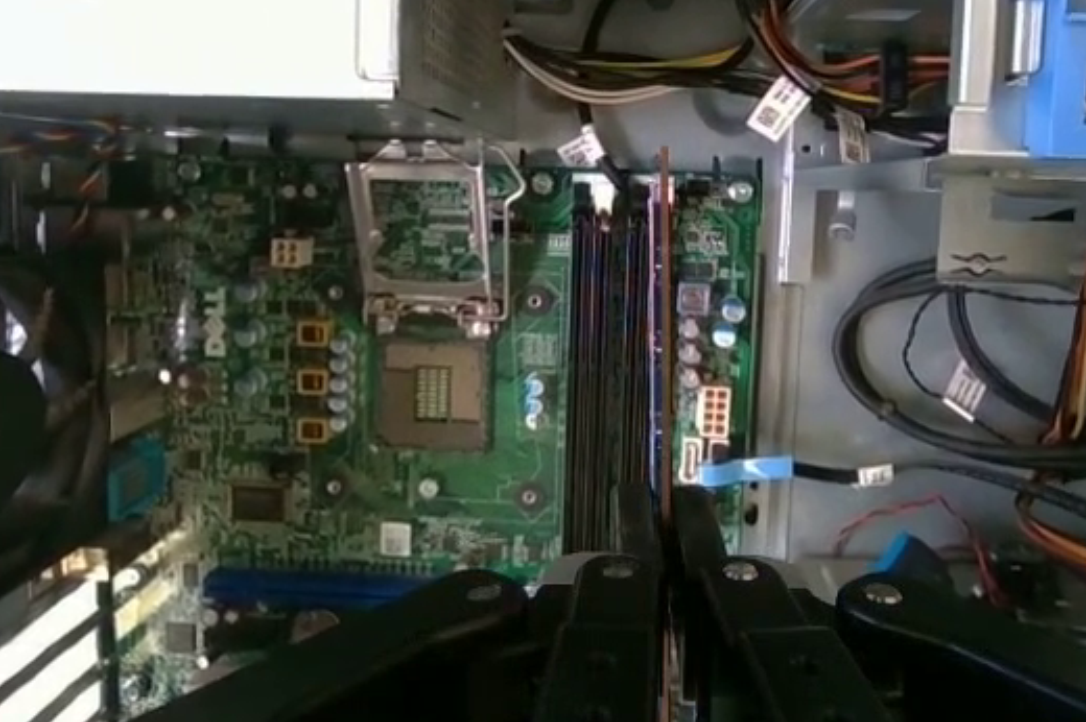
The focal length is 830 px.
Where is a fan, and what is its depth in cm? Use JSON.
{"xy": [21, 422], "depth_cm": 22.8}
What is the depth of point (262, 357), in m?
0.31
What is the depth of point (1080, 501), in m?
0.27
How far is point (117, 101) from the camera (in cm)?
18.2
